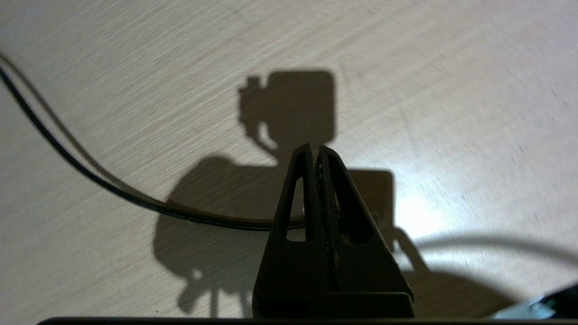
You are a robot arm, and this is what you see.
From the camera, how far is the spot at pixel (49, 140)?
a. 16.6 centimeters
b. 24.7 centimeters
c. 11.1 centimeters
b
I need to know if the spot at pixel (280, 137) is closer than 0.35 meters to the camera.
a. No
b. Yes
b
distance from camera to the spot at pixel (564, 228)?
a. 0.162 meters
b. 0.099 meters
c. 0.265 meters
a
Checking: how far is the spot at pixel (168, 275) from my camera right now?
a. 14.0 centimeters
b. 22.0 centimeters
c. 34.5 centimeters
b
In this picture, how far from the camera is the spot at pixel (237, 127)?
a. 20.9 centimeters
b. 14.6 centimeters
a
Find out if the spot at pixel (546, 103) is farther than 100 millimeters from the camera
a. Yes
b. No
a
